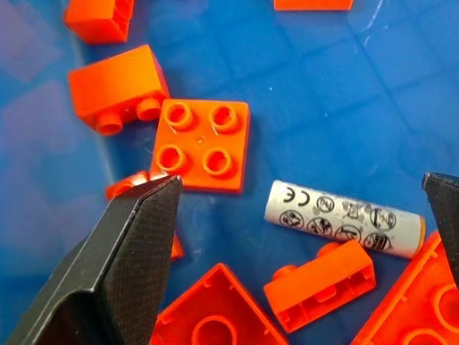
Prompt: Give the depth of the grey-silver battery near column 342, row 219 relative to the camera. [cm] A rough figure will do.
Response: Roughly 11 cm.

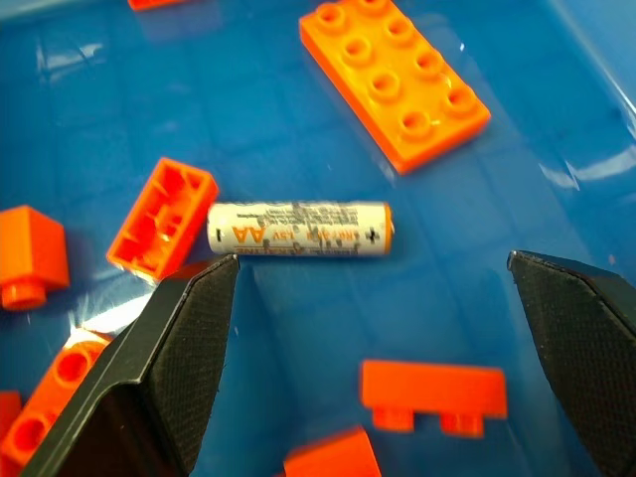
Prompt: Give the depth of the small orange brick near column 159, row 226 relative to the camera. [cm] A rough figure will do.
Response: Roughly 11 cm.

